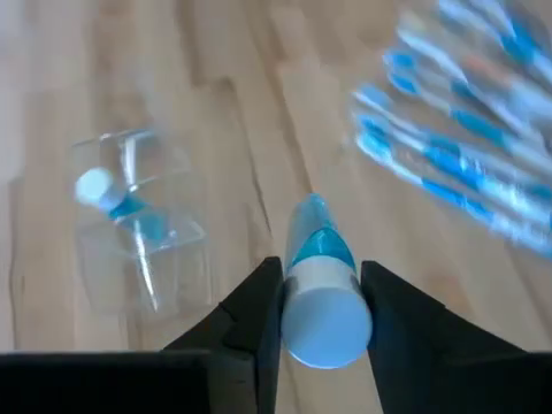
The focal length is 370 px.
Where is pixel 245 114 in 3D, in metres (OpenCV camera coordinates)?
(-0.029, -0.088, 0.356)

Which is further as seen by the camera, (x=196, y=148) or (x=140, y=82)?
(x=140, y=82)

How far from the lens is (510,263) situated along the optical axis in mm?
278

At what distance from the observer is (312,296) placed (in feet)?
0.277

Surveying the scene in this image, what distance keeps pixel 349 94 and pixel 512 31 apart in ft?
0.511

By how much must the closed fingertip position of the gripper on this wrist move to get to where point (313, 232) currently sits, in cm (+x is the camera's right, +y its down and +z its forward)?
(-0.1, -1.1, 1.5)

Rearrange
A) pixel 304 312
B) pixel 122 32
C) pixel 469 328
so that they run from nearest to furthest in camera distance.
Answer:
pixel 469 328, pixel 304 312, pixel 122 32

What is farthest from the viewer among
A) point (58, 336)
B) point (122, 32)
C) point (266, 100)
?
point (122, 32)

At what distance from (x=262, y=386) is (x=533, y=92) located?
0.352m

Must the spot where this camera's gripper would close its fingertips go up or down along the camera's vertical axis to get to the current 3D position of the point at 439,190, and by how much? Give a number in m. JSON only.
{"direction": "up", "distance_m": 0.034}

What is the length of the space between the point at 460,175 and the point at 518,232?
6.1 cm

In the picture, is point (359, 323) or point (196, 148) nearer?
point (359, 323)

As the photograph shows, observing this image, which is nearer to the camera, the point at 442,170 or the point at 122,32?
the point at 442,170

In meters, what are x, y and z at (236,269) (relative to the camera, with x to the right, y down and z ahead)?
(-0.032, 0.051, 0.306)

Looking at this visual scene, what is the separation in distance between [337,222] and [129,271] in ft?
0.591

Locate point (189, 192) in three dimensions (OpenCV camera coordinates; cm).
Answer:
(-7.7, -1.3, 33.6)

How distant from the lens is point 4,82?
409 millimetres

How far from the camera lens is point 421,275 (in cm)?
28.4

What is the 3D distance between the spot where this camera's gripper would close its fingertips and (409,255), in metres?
0.204

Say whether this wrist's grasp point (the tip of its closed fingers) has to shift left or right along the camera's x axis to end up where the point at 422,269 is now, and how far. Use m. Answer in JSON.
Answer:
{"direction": "right", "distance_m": 0.101}

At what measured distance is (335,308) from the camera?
0.278ft

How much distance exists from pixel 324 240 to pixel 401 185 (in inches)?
8.61

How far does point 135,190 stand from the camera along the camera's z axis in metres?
0.343

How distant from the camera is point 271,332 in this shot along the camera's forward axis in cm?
7.8

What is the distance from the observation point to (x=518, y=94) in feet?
1.026

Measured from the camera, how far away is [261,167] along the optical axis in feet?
1.097
